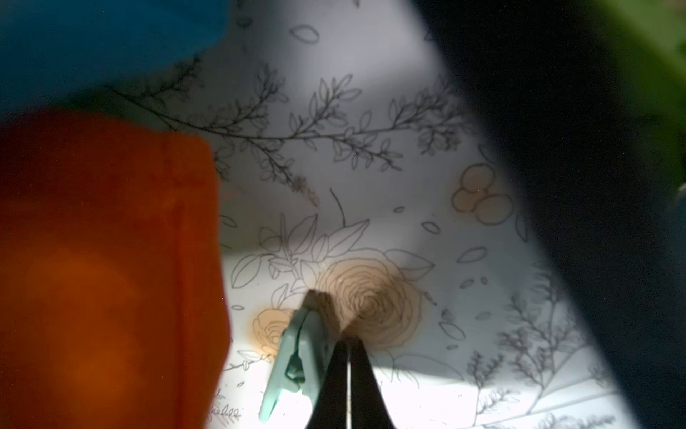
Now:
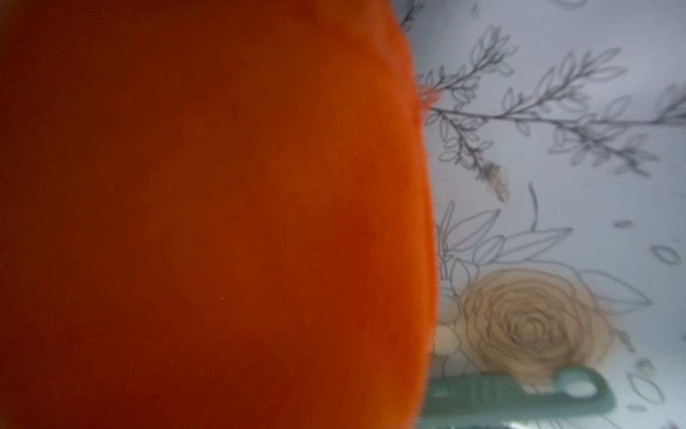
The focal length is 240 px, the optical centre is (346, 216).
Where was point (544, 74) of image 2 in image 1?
[310, 99]
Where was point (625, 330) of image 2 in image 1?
[426, 290]
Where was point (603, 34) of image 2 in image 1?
[338, 63]
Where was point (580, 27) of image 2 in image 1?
[322, 59]
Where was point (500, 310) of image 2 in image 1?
[344, 295]
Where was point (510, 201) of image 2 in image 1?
[322, 205]
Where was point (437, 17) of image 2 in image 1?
[218, 57]
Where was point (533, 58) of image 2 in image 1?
[299, 87]
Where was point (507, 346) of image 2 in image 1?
[359, 323]
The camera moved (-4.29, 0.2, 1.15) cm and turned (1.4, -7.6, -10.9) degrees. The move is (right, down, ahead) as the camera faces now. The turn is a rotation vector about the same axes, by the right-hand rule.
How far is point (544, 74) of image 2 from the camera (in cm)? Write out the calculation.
Match in image 1: (310, 99)
Lens distortion: small, but non-square pixels can throw off triangulation
Depth by eye ≈ 5.8 cm
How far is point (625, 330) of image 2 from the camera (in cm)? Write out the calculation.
Match in image 1: (426, 290)
Lens distortion: small, but non-square pixels can throw off triangulation
Depth by eye ≈ 6.4 cm
